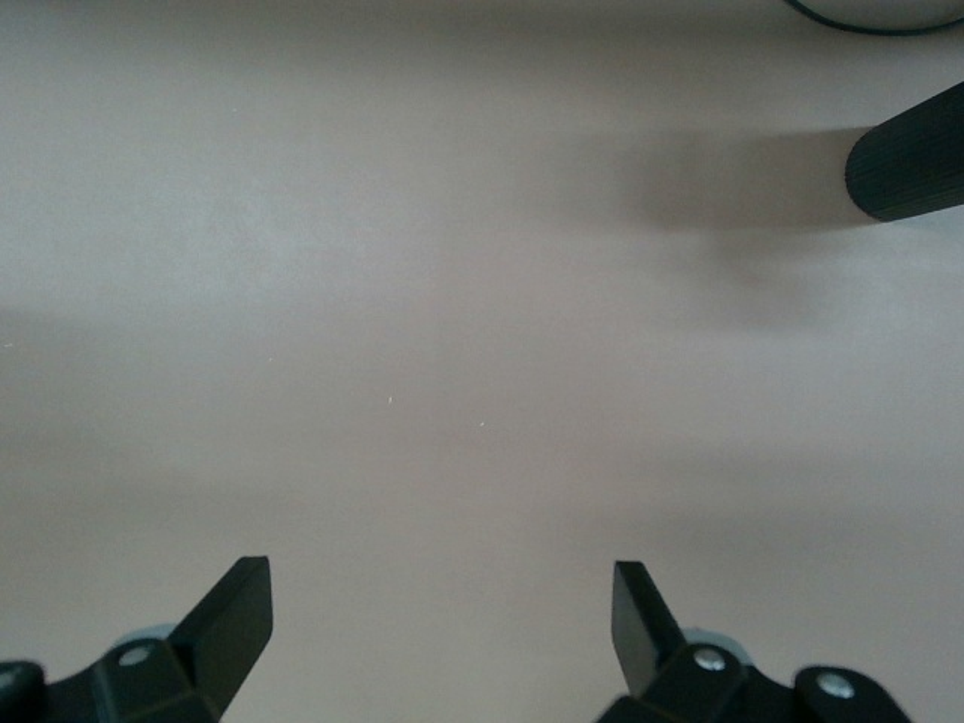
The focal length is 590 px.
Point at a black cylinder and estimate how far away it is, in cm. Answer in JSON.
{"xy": [906, 166], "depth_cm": 47.9}
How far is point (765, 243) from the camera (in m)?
0.58
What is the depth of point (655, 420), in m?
0.60
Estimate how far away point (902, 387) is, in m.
0.59
